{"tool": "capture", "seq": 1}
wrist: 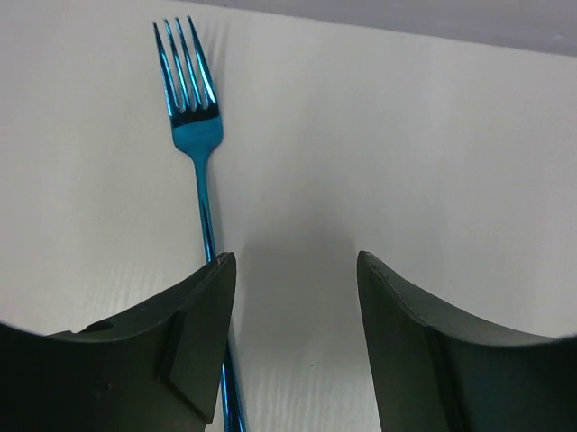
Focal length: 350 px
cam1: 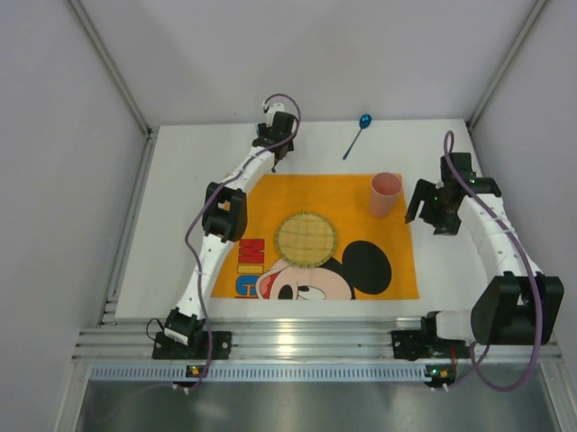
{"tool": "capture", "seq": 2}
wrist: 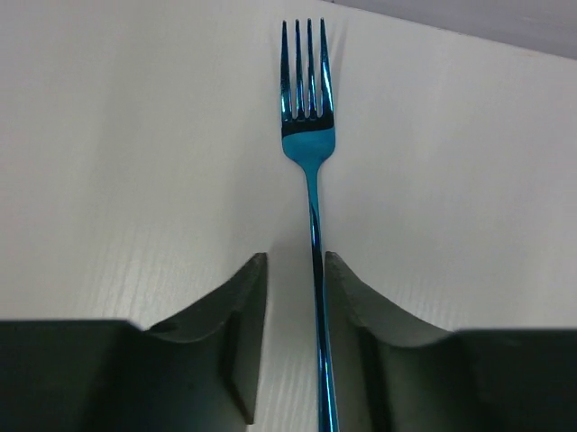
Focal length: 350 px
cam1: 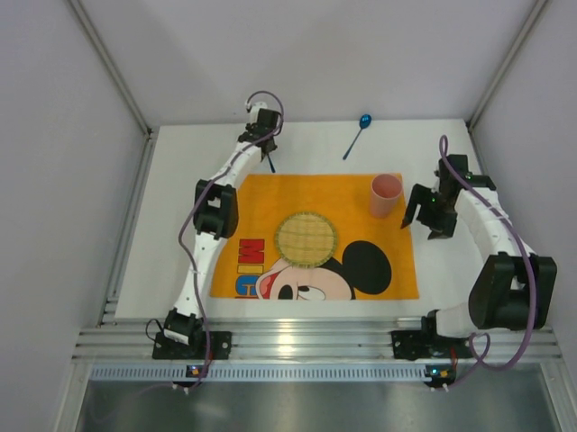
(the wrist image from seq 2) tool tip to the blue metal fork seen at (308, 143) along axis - 44 millimeters.
